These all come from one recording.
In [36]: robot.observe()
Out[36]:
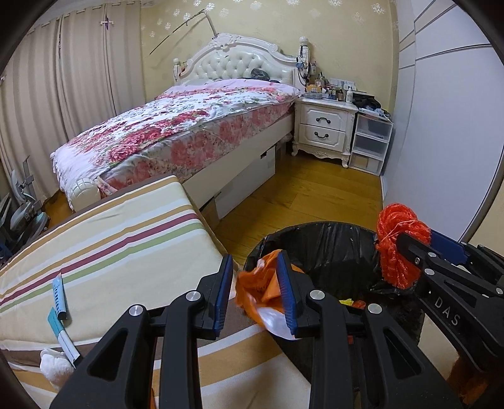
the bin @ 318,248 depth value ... 304 millimeters
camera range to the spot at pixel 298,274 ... 94 millimeters
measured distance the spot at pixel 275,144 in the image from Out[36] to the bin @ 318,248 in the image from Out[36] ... 1225 millimeters
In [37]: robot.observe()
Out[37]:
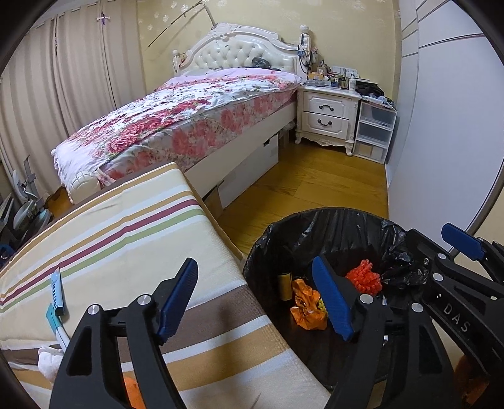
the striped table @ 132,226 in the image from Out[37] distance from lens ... 196 millimeters
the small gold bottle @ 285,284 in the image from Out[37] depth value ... 284 millimeters
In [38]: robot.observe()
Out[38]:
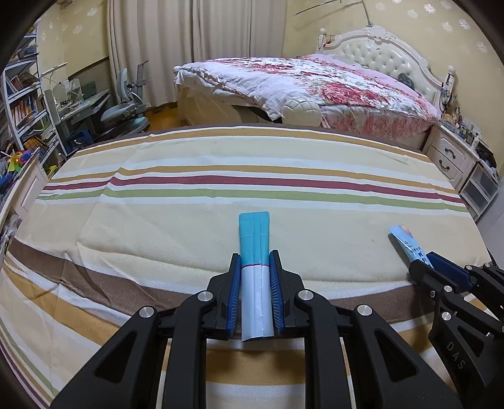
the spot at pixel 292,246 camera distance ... 142 millimeters
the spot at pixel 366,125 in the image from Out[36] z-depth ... 1284 millimeters
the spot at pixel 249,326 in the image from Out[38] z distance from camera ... 84 millimeters
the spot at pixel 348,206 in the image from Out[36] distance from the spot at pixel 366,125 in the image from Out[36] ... 745 millimeters
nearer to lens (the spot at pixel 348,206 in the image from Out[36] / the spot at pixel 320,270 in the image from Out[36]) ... the spot at pixel 320,270 in the image from Out[36]
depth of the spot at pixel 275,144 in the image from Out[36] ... 1388 millimeters
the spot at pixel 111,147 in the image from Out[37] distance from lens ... 437 millimeters
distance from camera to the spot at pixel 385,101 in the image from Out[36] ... 1308 millimeters
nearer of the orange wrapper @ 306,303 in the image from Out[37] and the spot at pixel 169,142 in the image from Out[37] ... the orange wrapper @ 306,303 in the image from Out[37]
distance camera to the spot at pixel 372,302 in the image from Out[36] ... 255 millimeters
